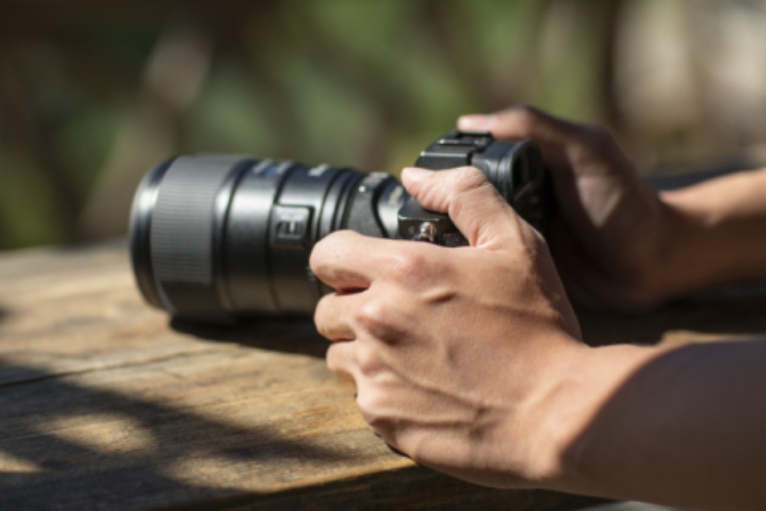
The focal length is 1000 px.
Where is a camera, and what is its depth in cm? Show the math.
Pixel: (286, 214)
Edge pixels: (133, 256), (544, 170)
Size in the image = √((544 − 133)² + (256 − 170)²) = 420 px
Real size ≈ 21.0 cm
Distance from the camera = focal length × real size / size in the image = 1000 × 21.0 / 420 = 50.0 cm
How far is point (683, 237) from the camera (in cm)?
54.3
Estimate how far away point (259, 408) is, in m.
0.46
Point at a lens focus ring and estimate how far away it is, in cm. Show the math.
Pixel: (189, 233)
Edge pixels: (182, 315), (195, 157)
Size in the image = √((195 − 182)² + (315 − 157)²) = 159 px
Real size ≈ 8.0 cm
Distance from the camera = focal length × real size / size in the image = 1000 × 8.0 / 159 = 50.3 cm
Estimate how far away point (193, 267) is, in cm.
50.4
